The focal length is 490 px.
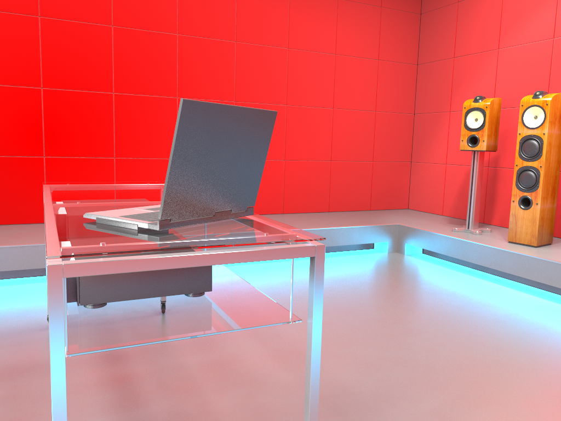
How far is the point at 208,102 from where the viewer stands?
104 cm

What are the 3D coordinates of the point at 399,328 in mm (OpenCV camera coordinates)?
(591, 588, 2421)

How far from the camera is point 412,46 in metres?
4.95

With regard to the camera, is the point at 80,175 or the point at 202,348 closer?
the point at 202,348

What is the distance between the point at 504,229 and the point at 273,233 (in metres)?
3.46

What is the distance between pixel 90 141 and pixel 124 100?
1.36 feet

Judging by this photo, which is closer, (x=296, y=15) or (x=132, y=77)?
(x=132, y=77)

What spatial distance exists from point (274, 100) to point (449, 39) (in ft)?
5.90

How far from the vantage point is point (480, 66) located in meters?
4.30

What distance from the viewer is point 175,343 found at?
7.10 feet

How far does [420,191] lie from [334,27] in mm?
1851

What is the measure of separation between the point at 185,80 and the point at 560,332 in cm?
317

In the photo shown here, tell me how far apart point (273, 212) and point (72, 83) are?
1982 millimetres

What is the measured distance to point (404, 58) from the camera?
194 inches

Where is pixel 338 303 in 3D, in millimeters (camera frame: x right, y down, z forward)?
(333, 534, 2776)

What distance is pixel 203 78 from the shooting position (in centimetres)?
406

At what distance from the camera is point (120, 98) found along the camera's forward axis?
380 cm

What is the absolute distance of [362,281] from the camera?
3.26 metres

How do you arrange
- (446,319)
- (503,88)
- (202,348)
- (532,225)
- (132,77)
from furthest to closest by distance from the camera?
(503,88) → (132,77) → (532,225) → (446,319) → (202,348)

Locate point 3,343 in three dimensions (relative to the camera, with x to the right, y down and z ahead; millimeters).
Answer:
(-1204, 577, 2111)

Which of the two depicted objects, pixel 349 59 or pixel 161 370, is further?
pixel 349 59

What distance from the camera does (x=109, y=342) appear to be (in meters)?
0.99

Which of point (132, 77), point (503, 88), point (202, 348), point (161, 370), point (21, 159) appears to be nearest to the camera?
point (161, 370)
